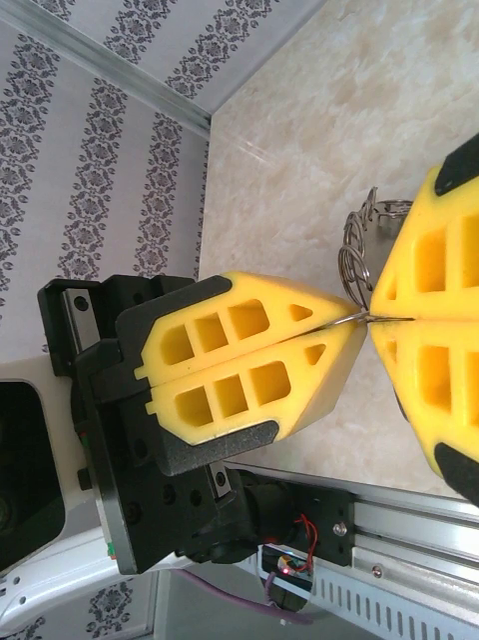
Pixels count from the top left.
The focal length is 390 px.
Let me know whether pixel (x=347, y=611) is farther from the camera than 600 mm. nope
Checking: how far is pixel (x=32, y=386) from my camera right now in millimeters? 123 mm
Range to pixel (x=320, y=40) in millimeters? 609 mm
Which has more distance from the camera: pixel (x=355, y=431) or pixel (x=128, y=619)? pixel (x=128, y=619)
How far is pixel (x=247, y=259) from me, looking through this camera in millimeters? 643 mm
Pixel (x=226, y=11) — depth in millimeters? 684 mm
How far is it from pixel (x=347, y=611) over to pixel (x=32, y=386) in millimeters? 407 mm
